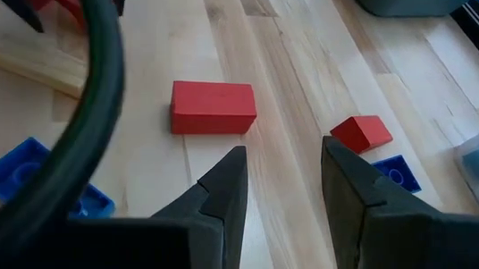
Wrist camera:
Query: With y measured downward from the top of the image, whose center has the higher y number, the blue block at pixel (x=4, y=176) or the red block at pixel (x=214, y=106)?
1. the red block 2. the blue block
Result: 2
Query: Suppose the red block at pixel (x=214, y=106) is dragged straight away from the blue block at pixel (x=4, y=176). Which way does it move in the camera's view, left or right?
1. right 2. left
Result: 1
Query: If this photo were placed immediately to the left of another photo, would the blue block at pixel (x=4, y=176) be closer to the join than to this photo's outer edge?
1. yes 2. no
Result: 2
